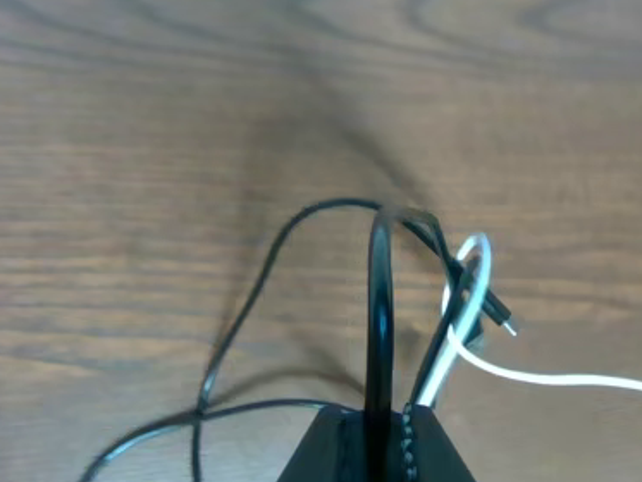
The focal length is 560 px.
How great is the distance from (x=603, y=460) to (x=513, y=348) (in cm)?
10.0

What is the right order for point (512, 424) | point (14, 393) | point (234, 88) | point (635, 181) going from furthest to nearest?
point (635, 181) > point (234, 88) > point (512, 424) > point (14, 393)

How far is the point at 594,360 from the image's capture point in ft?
1.26

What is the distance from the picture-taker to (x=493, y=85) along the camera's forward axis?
422mm

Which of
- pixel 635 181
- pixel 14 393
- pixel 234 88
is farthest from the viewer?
pixel 635 181

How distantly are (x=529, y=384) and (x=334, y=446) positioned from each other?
33.6 cm

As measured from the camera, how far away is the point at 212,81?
15.28 inches

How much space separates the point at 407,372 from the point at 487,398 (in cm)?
5.9

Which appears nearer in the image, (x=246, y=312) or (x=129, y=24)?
(x=246, y=312)

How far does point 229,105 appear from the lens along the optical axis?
386mm

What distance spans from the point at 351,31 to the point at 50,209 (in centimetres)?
23.7

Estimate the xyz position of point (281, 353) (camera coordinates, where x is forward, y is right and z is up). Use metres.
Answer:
(0.355, -0.024, -0.070)

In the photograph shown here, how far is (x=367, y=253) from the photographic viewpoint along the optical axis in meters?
0.38

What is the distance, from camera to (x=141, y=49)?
1.267 feet

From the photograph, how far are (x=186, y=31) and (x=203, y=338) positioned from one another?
20.8 cm

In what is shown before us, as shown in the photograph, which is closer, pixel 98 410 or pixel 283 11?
pixel 98 410

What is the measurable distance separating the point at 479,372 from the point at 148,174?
0.829ft

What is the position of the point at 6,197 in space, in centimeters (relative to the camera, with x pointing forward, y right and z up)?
(35.3, -18.7, 2.6)

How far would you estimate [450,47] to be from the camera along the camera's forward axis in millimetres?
423

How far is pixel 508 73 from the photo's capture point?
0.43 m

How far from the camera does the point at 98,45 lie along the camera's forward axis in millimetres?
382

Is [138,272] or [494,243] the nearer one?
[138,272]

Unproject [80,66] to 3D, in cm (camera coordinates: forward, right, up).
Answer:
(37.7, -15.4, 11.3)
